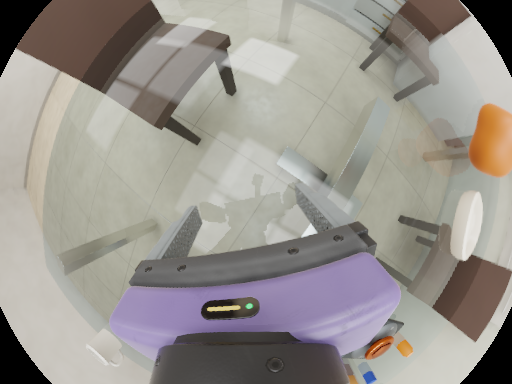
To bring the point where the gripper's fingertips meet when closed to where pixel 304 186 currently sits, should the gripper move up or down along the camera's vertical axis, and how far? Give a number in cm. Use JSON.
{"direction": "up", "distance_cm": 2.0}

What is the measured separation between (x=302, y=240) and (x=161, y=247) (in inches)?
3.81

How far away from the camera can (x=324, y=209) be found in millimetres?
113

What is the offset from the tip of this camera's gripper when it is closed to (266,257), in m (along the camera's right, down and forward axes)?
(0.015, 0.013, -0.119)

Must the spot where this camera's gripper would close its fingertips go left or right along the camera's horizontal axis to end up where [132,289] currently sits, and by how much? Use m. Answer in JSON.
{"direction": "left", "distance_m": 0.045}

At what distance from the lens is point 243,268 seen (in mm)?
62

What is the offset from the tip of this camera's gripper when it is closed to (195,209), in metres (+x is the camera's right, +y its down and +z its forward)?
(-0.056, 0.005, -0.008)

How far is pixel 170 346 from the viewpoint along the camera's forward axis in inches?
1.05

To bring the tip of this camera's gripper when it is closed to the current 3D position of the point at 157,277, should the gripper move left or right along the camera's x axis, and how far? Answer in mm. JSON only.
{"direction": "left", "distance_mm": 35}

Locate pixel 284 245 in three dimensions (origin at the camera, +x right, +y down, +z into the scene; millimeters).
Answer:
(12, 23, 71)

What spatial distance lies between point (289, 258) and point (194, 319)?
1.64 inches

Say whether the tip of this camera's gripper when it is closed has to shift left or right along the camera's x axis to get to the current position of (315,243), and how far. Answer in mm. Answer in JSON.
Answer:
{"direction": "right", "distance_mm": 36}

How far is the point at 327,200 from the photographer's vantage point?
0.12 m

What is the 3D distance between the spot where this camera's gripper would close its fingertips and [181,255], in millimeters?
89

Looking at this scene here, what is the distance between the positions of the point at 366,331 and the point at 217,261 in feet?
0.21

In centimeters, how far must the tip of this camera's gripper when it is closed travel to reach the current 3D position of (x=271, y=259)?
12.3

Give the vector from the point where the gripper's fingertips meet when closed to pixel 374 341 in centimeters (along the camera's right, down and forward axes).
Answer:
(25.9, 29.9, 0.4)

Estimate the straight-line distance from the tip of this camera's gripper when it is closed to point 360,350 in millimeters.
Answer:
391
